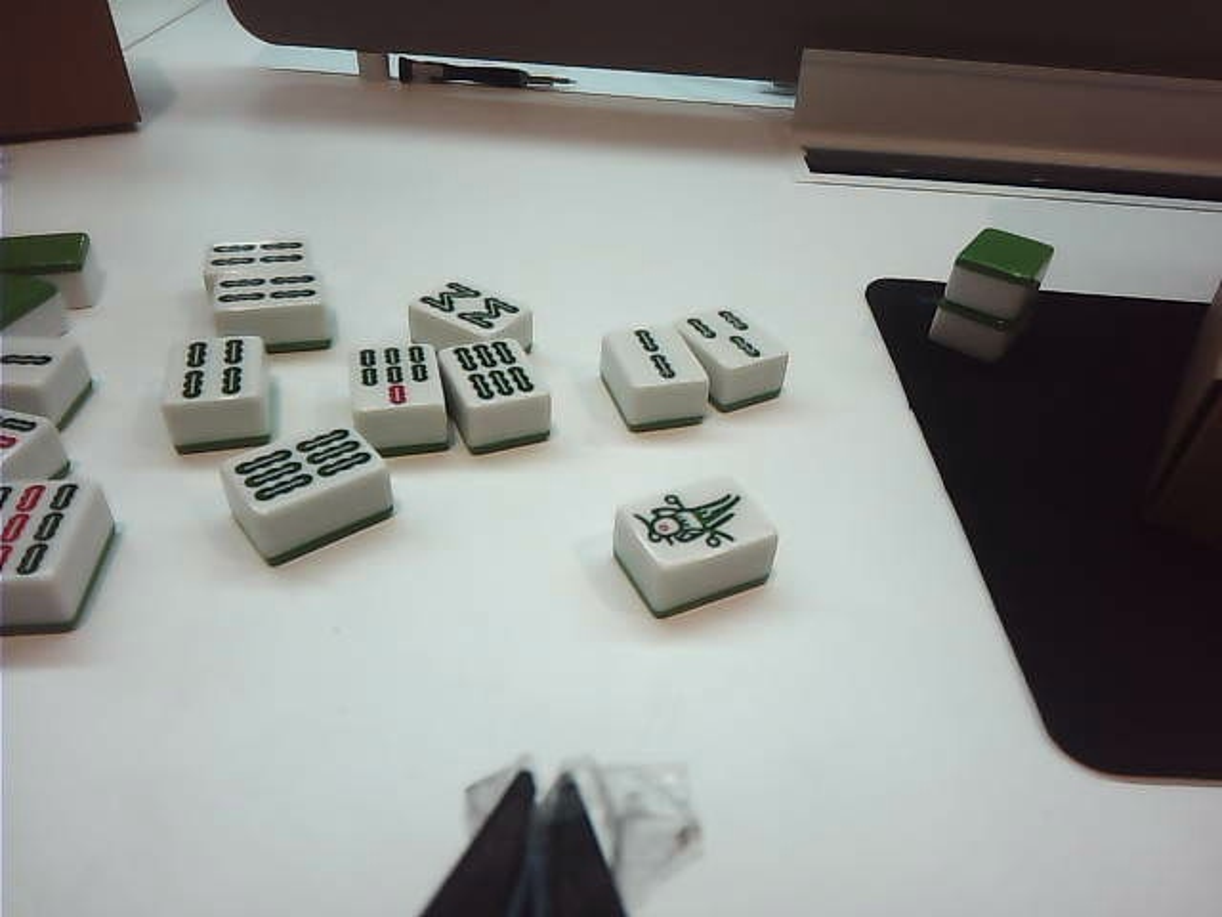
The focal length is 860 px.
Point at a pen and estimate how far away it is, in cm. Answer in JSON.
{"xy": [480, 79], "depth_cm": 68.9}
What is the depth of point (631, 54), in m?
0.66
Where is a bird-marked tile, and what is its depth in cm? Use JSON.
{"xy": [697, 545], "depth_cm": 26.3}
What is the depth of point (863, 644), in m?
0.27
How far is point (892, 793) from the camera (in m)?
0.23
